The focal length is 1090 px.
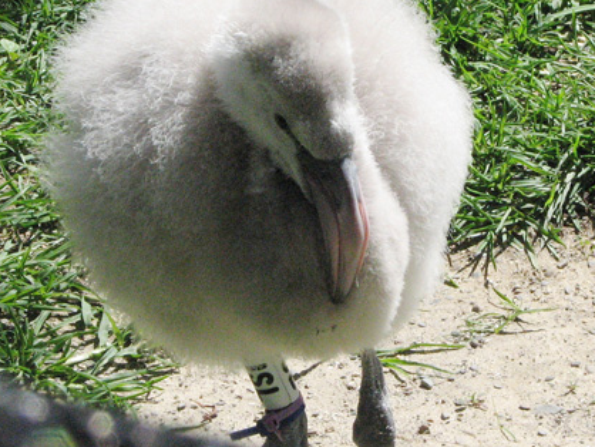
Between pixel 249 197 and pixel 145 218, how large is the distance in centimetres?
23

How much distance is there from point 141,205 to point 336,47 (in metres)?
0.56

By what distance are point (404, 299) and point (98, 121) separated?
863 mm

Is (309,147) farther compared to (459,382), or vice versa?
(459,382)

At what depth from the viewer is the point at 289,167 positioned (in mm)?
2333

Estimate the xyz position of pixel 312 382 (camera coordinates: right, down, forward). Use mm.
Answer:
(46, 483, 3353)

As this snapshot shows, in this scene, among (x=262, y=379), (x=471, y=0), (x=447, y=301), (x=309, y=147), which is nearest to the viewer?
(x=309, y=147)

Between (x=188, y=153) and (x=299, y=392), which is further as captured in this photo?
(x=299, y=392)

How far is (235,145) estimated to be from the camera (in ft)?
7.87

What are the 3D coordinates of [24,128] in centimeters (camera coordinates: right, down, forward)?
(-98, -34, 396)

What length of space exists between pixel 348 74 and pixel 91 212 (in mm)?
698

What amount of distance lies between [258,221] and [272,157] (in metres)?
0.15

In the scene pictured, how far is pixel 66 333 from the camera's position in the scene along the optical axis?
11.1 ft

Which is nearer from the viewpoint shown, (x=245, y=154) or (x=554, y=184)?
(x=245, y=154)

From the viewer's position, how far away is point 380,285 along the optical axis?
7.78 feet

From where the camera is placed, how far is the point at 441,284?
353 cm

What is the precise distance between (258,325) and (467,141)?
30.4 inches

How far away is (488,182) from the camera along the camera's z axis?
3626 mm

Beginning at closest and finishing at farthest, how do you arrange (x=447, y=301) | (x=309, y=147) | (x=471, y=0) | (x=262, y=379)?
(x=309, y=147)
(x=262, y=379)
(x=447, y=301)
(x=471, y=0)

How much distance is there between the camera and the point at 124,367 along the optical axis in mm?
3373

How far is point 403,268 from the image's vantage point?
2445 millimetres

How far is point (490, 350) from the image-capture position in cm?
329

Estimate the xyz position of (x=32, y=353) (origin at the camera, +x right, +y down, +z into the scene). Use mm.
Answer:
(-782, 383, 3270)
